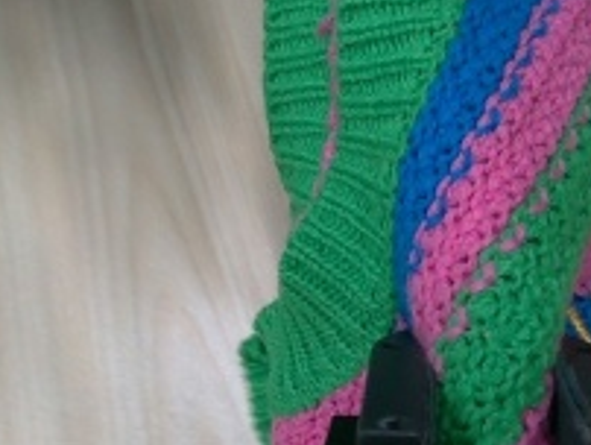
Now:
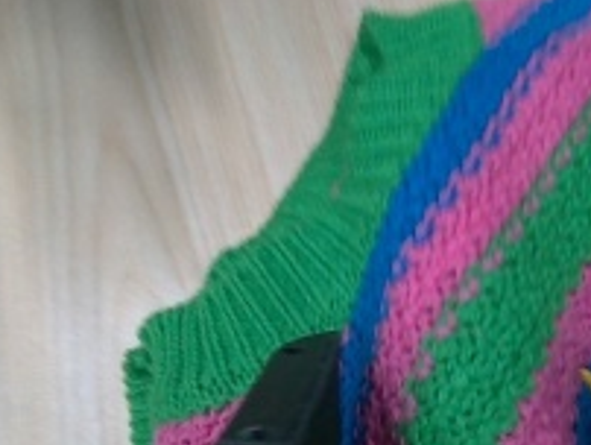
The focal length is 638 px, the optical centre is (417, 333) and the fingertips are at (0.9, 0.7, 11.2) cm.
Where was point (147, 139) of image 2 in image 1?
[172, 164]
